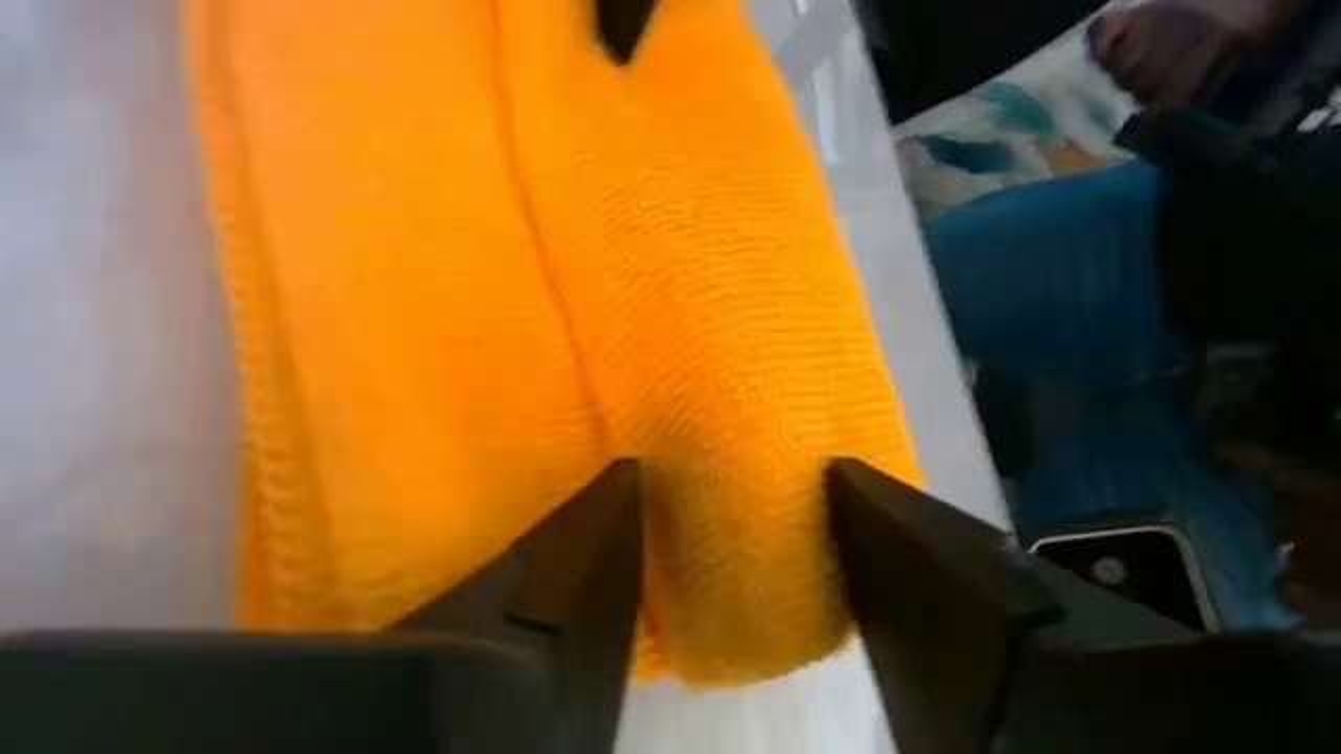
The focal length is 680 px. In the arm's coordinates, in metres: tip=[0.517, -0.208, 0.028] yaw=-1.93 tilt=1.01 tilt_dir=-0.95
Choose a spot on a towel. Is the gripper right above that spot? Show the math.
Towel: pixel (541, 283)
Where the gripper would land: (739, 501)
Offset right in the image: about -0.031 m
Offset up in the image: about 0.035 m
Image right, in the arm's axes = (cos(yaw), sin(yaw)) = (cos(-1.93), sin(-1.93)) = (-0.352, -0.936)
Image up, in the arm's axes = (-sin(yaw), cos(yaw)) = (0.936, -0.352)
Move = offset right * image right + offset up * image up = -0.031 * (-0.352, -0.936) + 0.035 * (0.936, -0.352) = (0.044, 0.017) m
Target = tip + move = (0.517, -0.208) + (0.044, 0.017) = (0.561, -0.191) m
Length of the move = sqrt(0.044^2 + 0.017^2) = 0.047 m
Lined up (within 0.02 m)? 0.047 >= 0.02, so no
